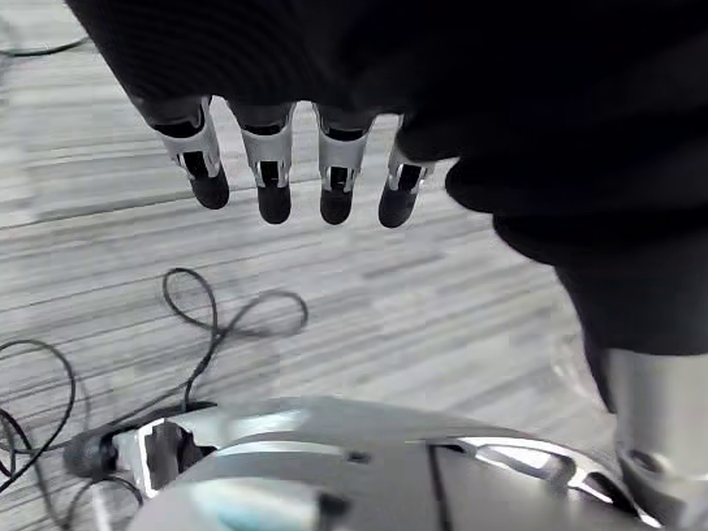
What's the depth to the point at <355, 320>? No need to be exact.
26 inches
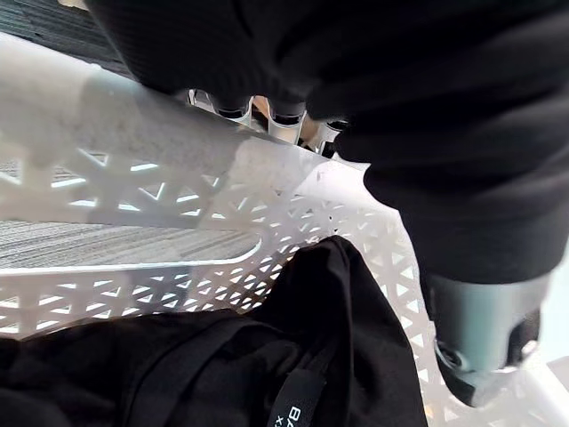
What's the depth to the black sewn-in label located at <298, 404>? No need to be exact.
5 inches
